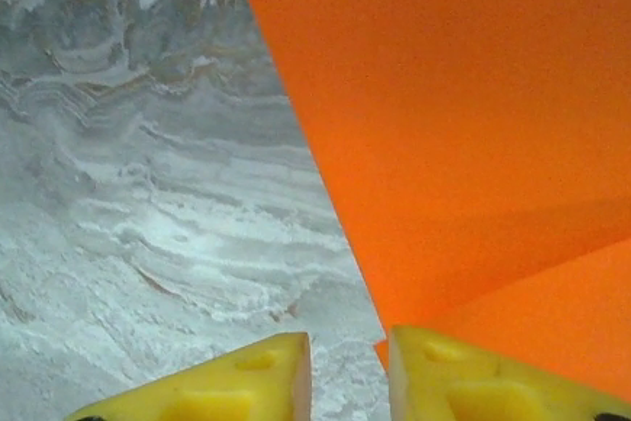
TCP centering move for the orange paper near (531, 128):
Right by 4.5cm and up by 1.6cm
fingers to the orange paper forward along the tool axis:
5.6cm
